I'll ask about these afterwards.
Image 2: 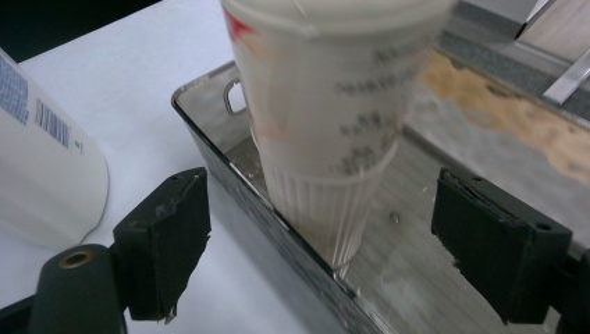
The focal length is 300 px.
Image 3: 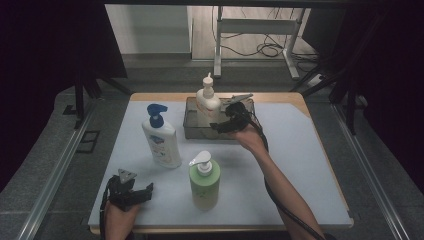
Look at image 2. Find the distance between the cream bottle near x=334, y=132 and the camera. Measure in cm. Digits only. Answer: 7.7
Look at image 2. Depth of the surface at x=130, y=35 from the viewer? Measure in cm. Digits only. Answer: 35.0
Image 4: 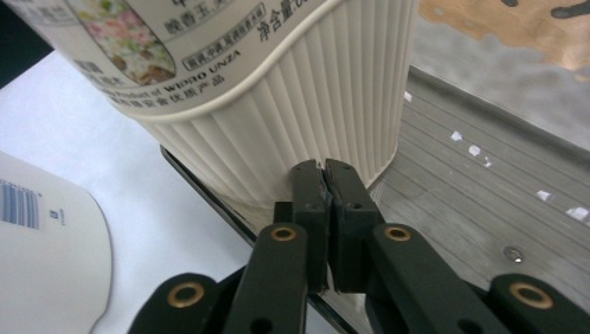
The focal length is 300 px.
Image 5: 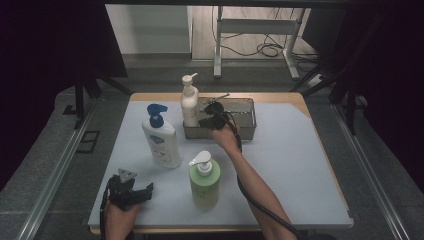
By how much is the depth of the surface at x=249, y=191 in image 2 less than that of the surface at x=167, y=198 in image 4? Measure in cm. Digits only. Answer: 4.9
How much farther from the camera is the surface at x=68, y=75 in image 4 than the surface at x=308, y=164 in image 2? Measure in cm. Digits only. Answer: 17.8
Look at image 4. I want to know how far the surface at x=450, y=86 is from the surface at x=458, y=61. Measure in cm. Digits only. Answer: 1.6
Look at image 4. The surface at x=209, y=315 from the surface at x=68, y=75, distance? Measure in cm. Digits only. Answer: 30.6
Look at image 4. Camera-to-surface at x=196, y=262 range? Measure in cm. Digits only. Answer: 17.1
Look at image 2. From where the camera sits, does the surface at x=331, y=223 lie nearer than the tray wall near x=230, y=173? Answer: Yes
